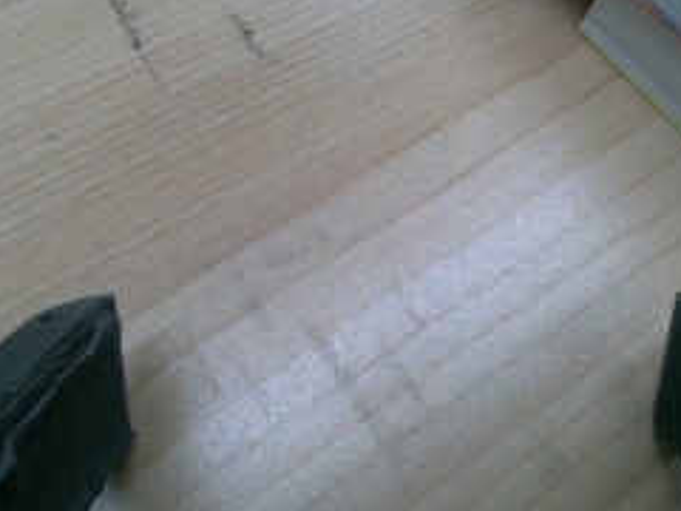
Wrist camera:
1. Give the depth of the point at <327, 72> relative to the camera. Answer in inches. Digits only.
5
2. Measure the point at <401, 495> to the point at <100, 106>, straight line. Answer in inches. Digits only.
4
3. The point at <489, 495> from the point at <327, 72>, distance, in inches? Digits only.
3
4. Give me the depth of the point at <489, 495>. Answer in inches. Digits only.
4
